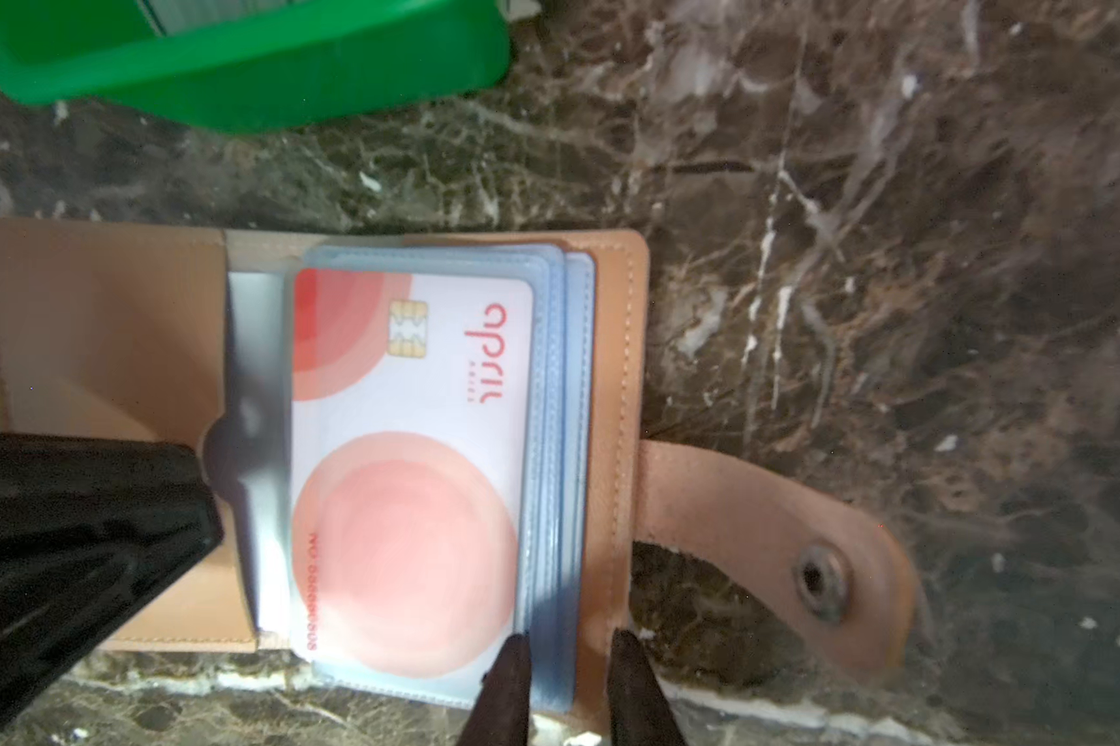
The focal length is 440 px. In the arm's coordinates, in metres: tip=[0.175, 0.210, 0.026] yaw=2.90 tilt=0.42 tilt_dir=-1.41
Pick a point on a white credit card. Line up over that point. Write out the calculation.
White credit card: pixel (412, 349)
Where the gripper would land: (567, 653)
Error right in the picture ≈ -0.029 m
Error up in the picture ≈ 0.061 m
Picture right, in the arm's axes = (cos(yaw), sin(yaw)) = (cos(2.90), sin(2.90)) = (-0.971, 0.239)
Picture up, in the arm's axes = (-sin(yaw), cos(yaw)) = (-0.239, -0.971)
Move = error right × picture right + error up × picture up = -0.029 × (-0.971, 0.239) + 0.061 × (-0.239, -0.971) = (0.014, -0.066) m
New position = tip + move = (0.175, 0.210) + (0.014, -0.066) = (0.189, 0.144) m
Distance to move = √(0.014² + (-0.066)²) = 0.067 m
Lined up before moving (within 0.02 m)? 0.067 ≥ 0.02, so no
